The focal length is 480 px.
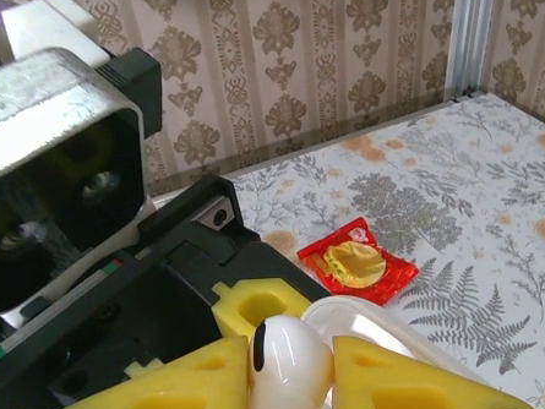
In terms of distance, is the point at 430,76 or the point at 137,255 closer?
the point at 137,255

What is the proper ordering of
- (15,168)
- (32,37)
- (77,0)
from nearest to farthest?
(15,168)
(32,37)
(77,0)

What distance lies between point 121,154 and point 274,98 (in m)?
0.627

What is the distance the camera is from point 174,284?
0.137 metres

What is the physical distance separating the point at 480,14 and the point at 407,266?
0.474 meters

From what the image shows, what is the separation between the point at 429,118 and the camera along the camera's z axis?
0.718 metres

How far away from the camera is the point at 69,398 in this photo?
0.363 ft

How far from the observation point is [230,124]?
0.704m

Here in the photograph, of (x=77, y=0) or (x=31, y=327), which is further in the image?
(x=77, y=0)

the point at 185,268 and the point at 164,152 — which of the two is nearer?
the point at 185,268

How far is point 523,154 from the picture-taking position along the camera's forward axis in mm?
624

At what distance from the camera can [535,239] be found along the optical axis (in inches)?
20.16

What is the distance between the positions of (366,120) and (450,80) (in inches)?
6.58

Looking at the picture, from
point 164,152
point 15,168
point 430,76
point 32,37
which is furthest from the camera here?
point 430,76

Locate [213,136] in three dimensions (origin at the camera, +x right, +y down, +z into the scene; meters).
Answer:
(-0.086, -0.101, 0.704)

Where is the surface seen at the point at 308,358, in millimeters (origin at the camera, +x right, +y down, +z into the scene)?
(6, 26, 81)

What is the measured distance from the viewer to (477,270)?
491mm

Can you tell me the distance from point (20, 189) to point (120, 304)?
5.6 cm

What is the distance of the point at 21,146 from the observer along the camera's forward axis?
0.080 metres

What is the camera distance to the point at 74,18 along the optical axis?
11.6 centimetres

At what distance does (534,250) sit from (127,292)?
490 mm

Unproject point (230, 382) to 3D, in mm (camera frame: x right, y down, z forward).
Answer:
(-6, 27, 74)

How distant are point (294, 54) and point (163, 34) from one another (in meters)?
0.188
